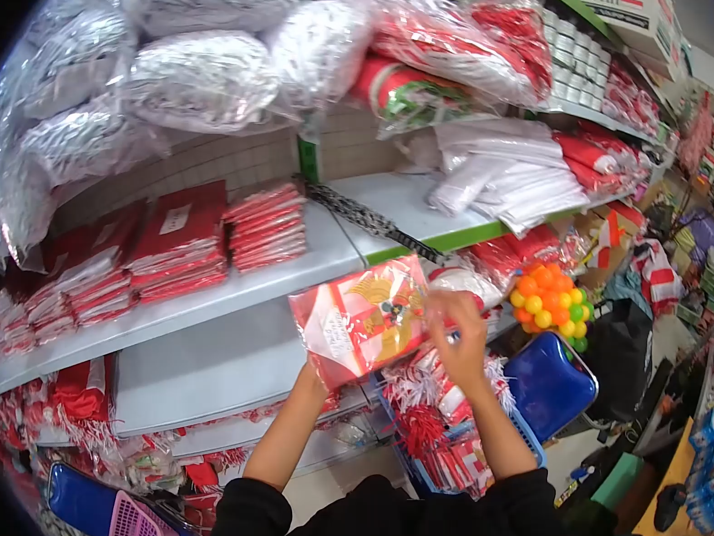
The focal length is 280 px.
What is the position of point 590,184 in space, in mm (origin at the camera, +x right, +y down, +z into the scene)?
(797, -295, 686)

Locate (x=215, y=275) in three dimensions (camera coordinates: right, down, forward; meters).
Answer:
(-0.246, 0.013, 0.440)

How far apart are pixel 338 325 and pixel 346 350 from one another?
36mm

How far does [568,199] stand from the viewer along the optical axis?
25.96 inches

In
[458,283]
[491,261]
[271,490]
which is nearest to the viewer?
[271,490]

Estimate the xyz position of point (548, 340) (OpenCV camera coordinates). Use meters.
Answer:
(0.640, 0.245, 0.758)

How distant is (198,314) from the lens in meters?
0.445

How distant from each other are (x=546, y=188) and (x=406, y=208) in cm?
43.1

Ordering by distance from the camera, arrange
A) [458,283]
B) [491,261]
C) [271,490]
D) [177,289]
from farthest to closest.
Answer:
[491,261], [458,283], [177,289], [271,490]

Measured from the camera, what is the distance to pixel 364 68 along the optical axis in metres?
0.239

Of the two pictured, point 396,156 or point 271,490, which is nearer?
point 271,490

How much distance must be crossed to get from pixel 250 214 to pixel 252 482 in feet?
1.431

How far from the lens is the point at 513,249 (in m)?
0.836

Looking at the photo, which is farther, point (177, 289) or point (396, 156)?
point (396, 156)

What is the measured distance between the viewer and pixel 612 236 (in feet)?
3.063

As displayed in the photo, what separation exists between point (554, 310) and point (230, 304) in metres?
0.888

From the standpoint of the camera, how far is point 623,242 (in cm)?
92.7

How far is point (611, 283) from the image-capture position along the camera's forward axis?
157.0 centimetres

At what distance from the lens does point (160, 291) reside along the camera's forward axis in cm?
41.2

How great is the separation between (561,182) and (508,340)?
3.201 ft

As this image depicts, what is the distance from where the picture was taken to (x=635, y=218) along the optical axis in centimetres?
122.6

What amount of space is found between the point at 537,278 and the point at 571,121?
758mm

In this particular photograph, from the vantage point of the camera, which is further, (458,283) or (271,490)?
(458,283)
